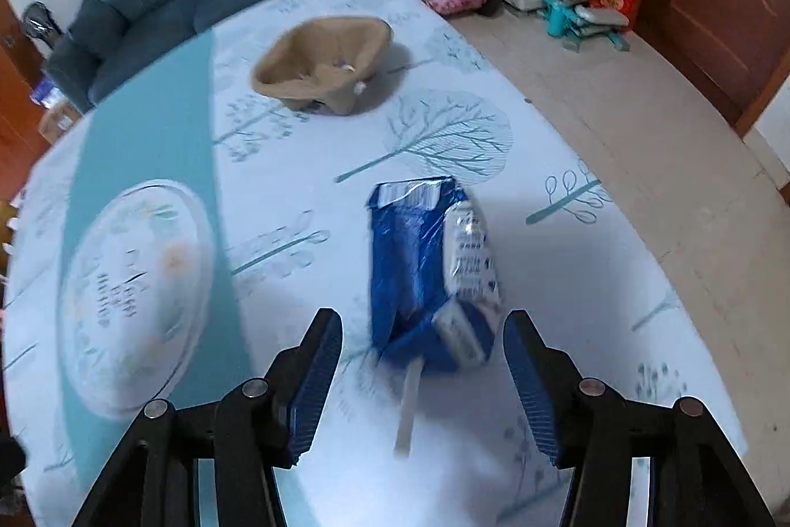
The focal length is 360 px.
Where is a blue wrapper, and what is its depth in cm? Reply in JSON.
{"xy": [433, 277], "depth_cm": 18.2}
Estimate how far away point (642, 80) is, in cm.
130.3
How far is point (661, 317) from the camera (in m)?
0.194
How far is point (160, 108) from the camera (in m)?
0.332
